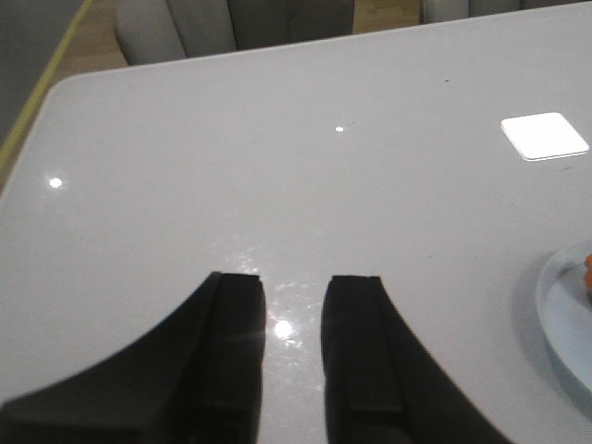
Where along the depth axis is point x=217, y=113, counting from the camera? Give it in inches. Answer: roughly 26.8 inches
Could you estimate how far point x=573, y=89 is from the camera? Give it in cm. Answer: roughly 63.1 centimeters
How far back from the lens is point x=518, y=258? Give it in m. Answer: roughly 0.445 meters
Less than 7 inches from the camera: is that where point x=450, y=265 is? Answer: no
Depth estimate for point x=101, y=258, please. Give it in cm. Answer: roughly 50.2 centimeters
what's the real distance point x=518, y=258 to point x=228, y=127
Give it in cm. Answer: roughly 41.2 centimeters
